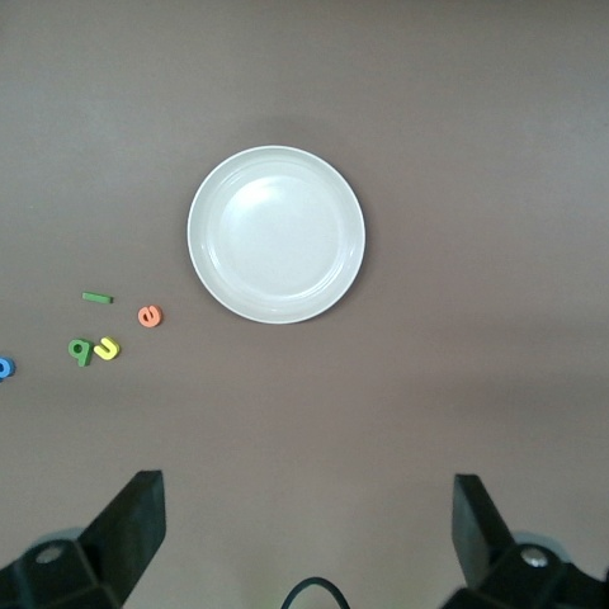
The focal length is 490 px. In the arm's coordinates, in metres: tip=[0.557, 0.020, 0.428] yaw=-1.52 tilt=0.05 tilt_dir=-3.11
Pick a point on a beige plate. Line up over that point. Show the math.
Beige plate: pixel (275, 235)
Where the gripper would land: (333, 298)
Gap right in the picture ≈ -0.064 m
Gap up in the picture ≈ 0.072 m
Picture right, in the arm's axes = (cos(yaw), sin(yaw)) = (cos(-1.52), sin(-1.52)) = (0.051, -0.999)
Picture up, in the arm's axes = (-sin(yaw), cos(yaw)) = (0.999, 0.051)
Move = gap right × picture right + gap up × picture up = -0.064 × (0.051, -0.999) + 0.072 × (0.999, 0.051) = (0.069, 0.068) m
Target = tip + move = (0.557, 0.020) + (0.069, 0.068) = (0.626, 0.088) m
Distance to move = √(0.069² + 0.068²) = 0.097 m
Already lined up (within 0.02 m)? 0.097 ≥ 0.02, so no
